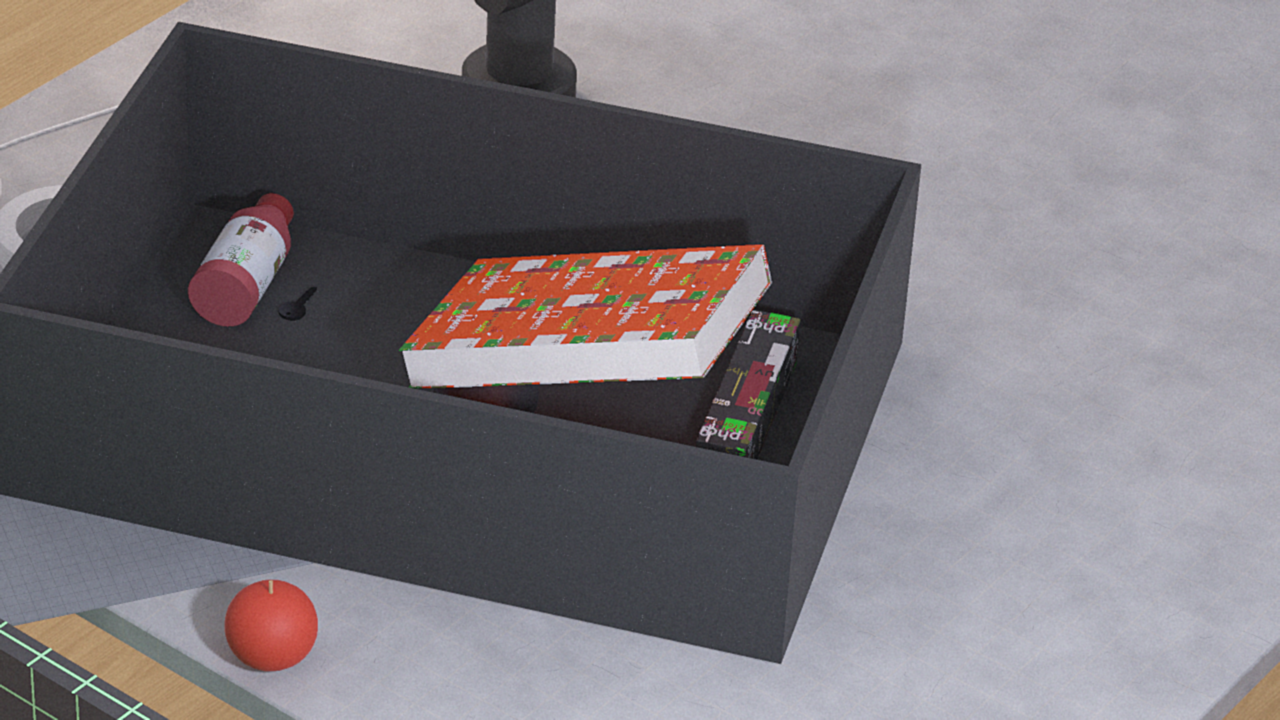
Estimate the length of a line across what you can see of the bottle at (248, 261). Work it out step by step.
Actual span ≈ 5.2 cm
Endpoints: (216, 241), (273, 276)
Span in the image = √((273 - 216)² + (276 - 241)²) = 67 px
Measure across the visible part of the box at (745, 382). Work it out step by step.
Actual span ≈ 4.8 cm
Endpoints: (725, 374), (782, 397)
Span in the image = √((782 - 725)² + (397 - 374)²) = 61 px
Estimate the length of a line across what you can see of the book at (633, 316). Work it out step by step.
Actual span ≈ 24.6 cm
Endpoints: (419, 327), (751, 310)
Span in the image = √((751 - 419)² + (327 - 310)²) = 332 px
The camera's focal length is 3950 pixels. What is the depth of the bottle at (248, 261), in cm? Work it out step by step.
Depth = focal length × actual span / span in the image = 3950 × 5.2 / 67 = 306.6 cm
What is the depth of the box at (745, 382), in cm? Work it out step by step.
Depth = focal length × actual span / span in the image = 3950 × 4.8 / 61 = 310.8 cm
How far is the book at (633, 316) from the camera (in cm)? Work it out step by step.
Depth = focal length × actual span / span in the image = 3950 × 24.6 / 332 = 292.7 cm
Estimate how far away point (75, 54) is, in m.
5.034
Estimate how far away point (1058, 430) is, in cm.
302.9
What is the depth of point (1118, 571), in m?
2.898
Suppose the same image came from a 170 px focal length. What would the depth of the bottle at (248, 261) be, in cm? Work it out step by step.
Depth = focal length × actual span / span in the image = 170 × 5.2 / 67 = 13.2 cm
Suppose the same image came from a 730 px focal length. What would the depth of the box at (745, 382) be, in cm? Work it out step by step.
Depth = focal length × actual span / span in the image = 730 × 4.8 / 61 = 57.4 cm
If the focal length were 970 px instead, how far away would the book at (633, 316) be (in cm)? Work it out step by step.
Depth = focal length × actual span / span in the image = 970 × 24.6 / 332 = 71.9 cm
